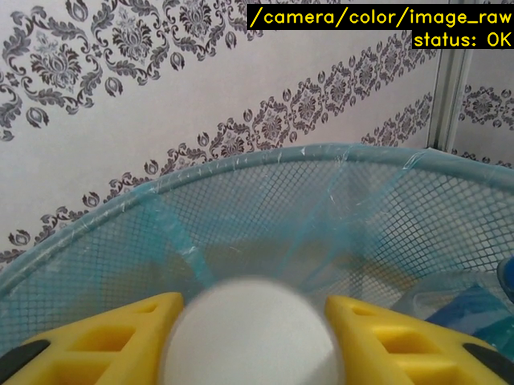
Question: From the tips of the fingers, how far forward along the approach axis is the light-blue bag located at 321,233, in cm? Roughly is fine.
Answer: 9

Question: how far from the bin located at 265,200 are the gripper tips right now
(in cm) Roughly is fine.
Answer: 9

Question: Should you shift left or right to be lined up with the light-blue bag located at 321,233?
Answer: right

